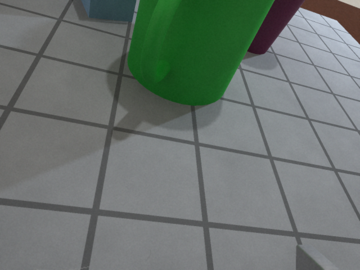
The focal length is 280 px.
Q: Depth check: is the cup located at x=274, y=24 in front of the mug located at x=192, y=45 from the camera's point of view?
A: no
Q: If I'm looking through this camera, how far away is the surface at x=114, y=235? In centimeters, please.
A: Close to 12.9 centimeters.
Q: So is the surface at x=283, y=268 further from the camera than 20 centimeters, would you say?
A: no
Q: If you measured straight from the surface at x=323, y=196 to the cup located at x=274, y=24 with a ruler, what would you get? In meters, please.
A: I get 0.183 meters.
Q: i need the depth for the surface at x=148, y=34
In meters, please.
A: I'd say 0.143 meters.
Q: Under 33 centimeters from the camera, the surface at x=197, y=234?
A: yes
